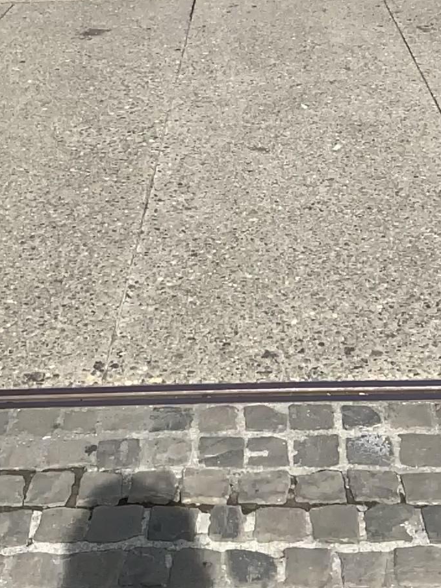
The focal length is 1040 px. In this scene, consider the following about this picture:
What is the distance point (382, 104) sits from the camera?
4.37 meters

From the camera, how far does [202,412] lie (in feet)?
8.12

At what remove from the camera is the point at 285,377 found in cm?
259

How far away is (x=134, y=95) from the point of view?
463cm

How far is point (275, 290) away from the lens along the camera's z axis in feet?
9.77

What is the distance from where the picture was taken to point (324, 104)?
4418 millimetres

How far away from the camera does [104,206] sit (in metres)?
3.54

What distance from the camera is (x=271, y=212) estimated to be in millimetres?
3462

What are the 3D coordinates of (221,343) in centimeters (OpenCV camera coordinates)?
(0, 13, 274)

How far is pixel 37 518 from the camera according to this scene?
2153mm

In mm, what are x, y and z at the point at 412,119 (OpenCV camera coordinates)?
(788, -713, 4202)
